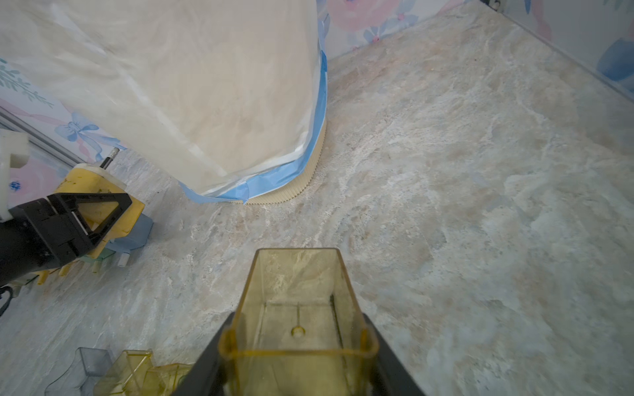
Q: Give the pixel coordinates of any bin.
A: (205, 86)
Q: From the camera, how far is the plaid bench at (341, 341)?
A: Can't see any plaid bench.
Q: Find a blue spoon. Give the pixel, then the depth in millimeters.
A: Not in the image.
